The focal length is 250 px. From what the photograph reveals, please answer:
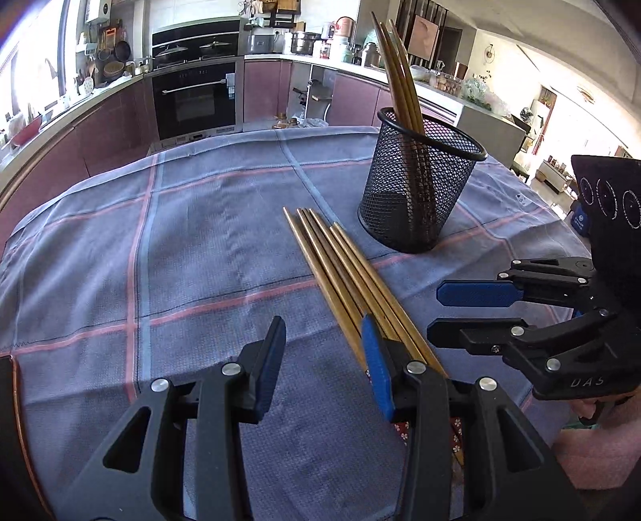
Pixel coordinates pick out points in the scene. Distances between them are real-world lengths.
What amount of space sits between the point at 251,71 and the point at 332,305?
2369mm

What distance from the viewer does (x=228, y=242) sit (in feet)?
0.593

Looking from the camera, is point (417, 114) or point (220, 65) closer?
point (417, 114)

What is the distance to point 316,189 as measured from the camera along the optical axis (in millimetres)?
245

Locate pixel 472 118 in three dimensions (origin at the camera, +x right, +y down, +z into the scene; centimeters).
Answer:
(48.8, -45.9, 59.8)

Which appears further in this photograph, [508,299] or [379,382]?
[508,299]

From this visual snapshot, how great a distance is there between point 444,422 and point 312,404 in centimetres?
8.1

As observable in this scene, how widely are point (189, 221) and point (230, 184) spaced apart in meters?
0.063

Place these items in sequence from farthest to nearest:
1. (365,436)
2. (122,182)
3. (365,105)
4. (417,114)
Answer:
1. (365,105)
2. (122,182)
3. (417,114)
4. (365,436)

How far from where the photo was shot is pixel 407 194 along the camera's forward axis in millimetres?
170

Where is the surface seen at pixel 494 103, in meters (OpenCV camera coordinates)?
(0.819, -0.740, 0.779)

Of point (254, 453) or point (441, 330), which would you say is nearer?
point (254, 453)

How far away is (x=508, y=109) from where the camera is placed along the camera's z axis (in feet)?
2.530

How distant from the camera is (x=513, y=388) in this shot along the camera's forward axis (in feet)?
0.397

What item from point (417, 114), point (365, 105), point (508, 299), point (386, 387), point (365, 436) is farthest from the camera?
point (365, 105)

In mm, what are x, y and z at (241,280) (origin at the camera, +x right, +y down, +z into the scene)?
(-55, 14, 161)

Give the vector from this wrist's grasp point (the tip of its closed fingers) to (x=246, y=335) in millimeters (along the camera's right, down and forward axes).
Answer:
(-45, 10, 5)

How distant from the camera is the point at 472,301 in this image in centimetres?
14.2

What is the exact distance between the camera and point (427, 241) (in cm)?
19.8

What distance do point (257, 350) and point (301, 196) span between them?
0.561ft

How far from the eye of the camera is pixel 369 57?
101.2 cm

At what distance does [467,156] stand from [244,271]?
170mm

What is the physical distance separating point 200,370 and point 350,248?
0.137 m

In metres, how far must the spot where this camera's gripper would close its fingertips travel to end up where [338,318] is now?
0.022

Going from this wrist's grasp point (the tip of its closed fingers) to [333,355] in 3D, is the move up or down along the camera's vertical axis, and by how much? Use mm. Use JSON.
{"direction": "down", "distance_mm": 21}

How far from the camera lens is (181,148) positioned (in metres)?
0.262

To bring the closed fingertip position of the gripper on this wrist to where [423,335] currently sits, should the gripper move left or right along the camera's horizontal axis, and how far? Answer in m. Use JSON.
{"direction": "right", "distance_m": 0.067}
